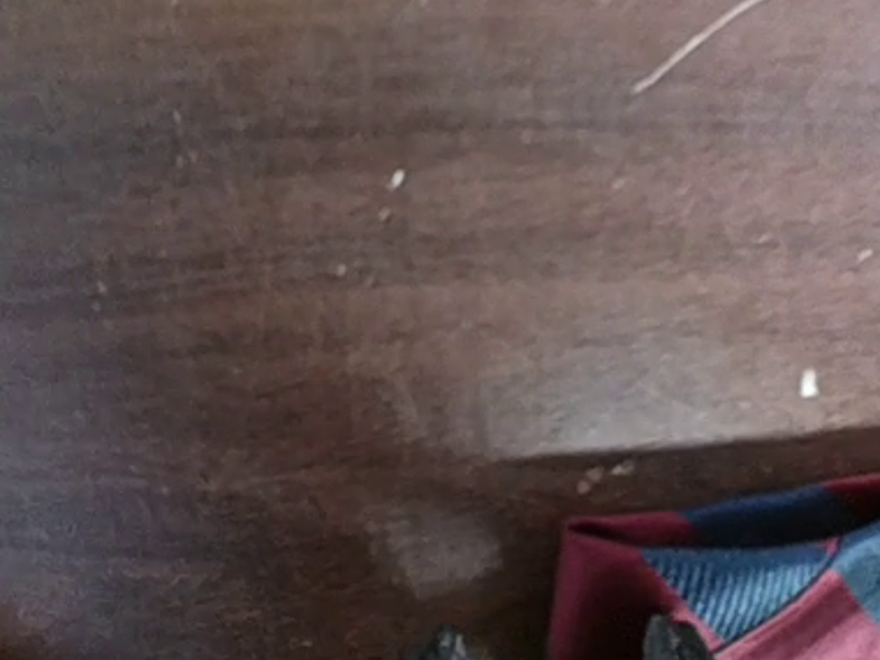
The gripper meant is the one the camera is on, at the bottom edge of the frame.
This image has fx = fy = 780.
In this image, is the striped fabric at x=837, y=591 less than 2 cm from the tips of the fingers? Reply YES or NO.
NO
